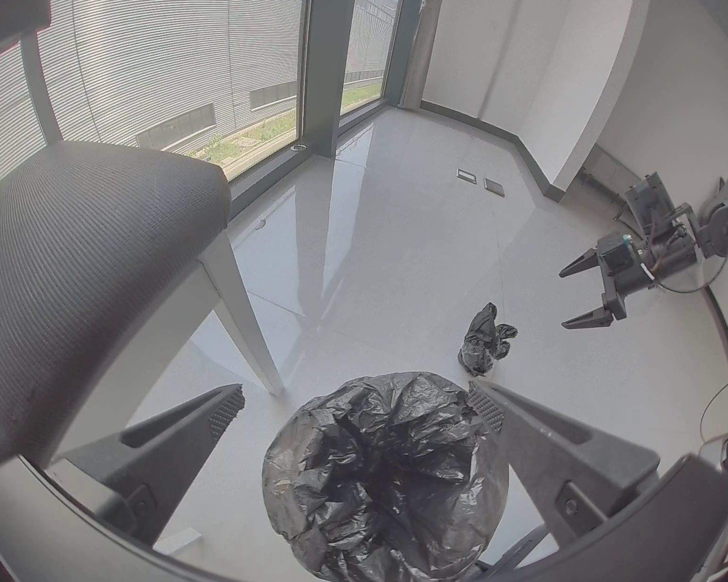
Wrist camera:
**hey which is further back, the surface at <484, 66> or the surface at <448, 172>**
The surface at <484, 66>.

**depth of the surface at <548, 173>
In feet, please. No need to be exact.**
4 feet.

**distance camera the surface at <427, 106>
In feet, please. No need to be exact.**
7 feet.

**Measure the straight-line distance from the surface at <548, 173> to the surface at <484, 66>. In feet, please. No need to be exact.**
5 feet.

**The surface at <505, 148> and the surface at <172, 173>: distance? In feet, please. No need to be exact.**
8 feet.

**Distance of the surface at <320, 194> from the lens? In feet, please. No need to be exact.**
3 feet.

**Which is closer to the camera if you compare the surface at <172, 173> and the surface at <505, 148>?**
The surface at <172, 173>.

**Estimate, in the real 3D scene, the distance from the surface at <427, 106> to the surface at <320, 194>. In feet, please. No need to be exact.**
7 feet.

